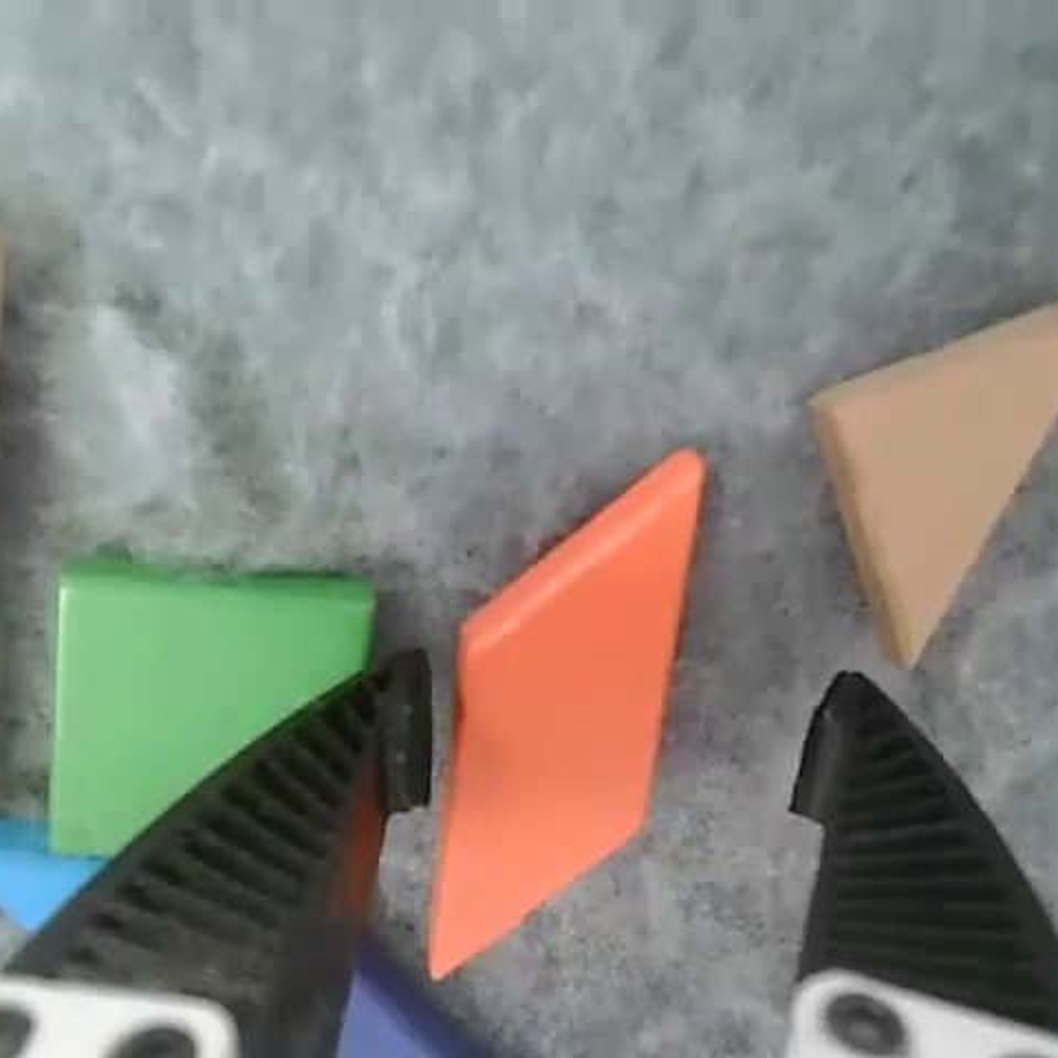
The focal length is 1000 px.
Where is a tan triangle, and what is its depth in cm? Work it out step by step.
Position in the image: (948, 455)
Endpoints: (849, 380), (1022, 482)
Apparent size = √((1022 − 849)² + (482 − 380)²) = 201 px
Actual size ≈ 2.2 cm
Depth = focal length × actual size ÷ apparent size = 1000 × 2.2 ÷ 201 = 10.9 cm
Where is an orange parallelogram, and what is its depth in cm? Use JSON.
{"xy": [563, 715], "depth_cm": 11.4}
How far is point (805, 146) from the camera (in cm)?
10.9
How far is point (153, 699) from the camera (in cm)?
11.5
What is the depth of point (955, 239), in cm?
11.3
